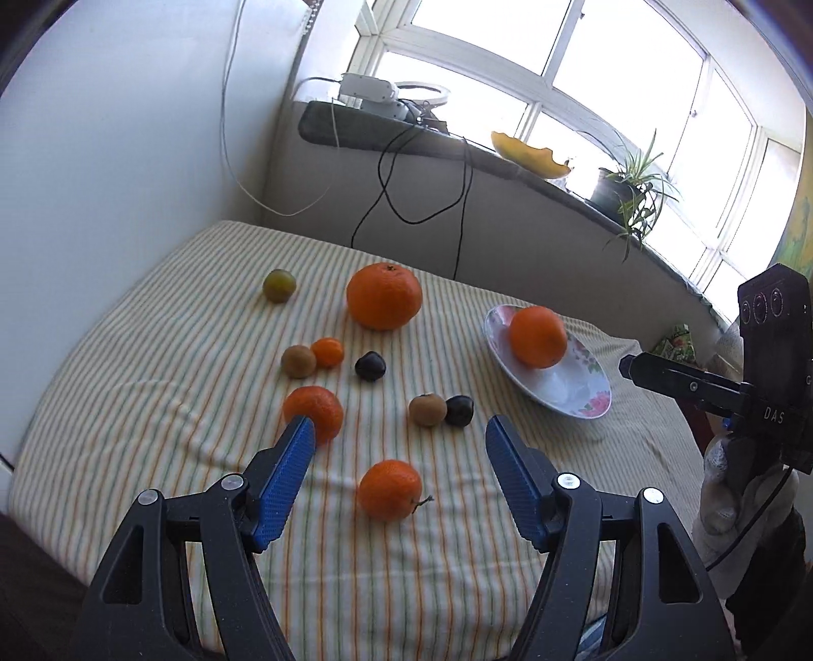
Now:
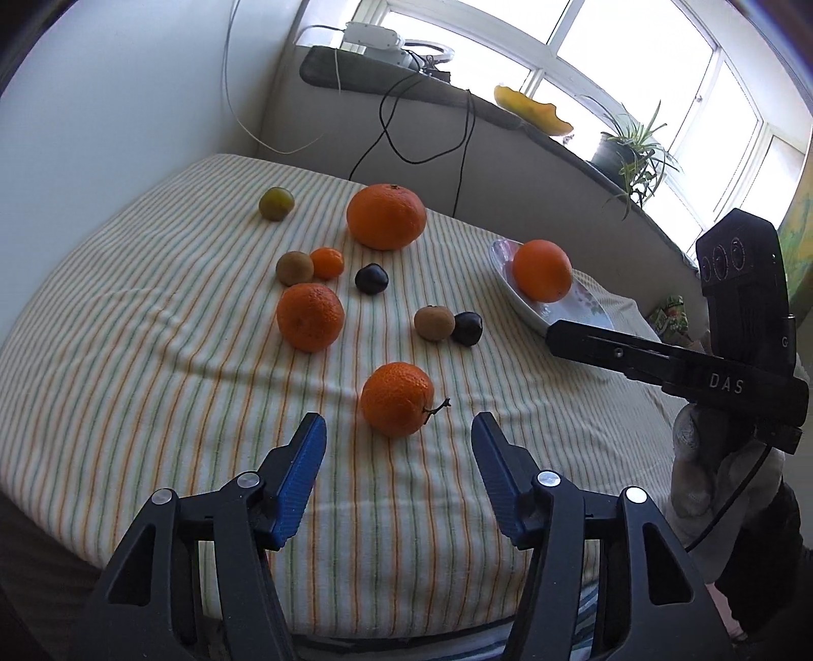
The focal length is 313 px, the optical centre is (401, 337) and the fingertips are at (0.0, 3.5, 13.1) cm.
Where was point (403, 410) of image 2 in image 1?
[394, 504]
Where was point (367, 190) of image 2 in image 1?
[364, 272]
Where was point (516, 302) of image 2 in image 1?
[509, 376]
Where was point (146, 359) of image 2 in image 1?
[171, 452]
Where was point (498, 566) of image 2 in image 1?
[478, 622]
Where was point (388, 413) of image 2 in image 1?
[382, 505]
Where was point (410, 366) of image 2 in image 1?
[401, 463]
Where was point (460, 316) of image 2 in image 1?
[452, 400]
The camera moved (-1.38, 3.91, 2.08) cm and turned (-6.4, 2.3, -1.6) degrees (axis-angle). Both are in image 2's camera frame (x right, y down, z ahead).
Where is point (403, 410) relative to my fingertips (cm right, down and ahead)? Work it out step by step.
In image 1: (394, 504)
Lens distortion: too large to triangulate
Depth by eye: about 14.1 cm
Right of the camera = (x - centre x) * depth / focal length = (403 - 401) * 14.1 / 313 = 0.1 cm
Down from the camera = (y - centre y) * depth / focal length = (410 - 337) * 14.1 / 313 = 3.3 cm
Offset = (right, down, depth) - fingertips = (0.1, 3.3, 14.1) - (0.0, 3.5, 13.1) = (0.1, -0.2, 1.0) cm
If I closed now, would that point be between the fingertips? maybe
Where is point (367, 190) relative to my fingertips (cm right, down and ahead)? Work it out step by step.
In image 1: (364, 272)
Lens distortion: too large to triangulate
Depth by eye: about 26.1 cm
Right of the camera: about -3.0 cm
Down from the camera: about -13.3 cm
Offset = (right, down, depth) - fingertips = (-3.0, -13.3, 26.1) - (0.0, 3.5, 13.1) = (-3.0, -16.8, 13.0) cm
If I closed now, would that point be between the fingertips? no
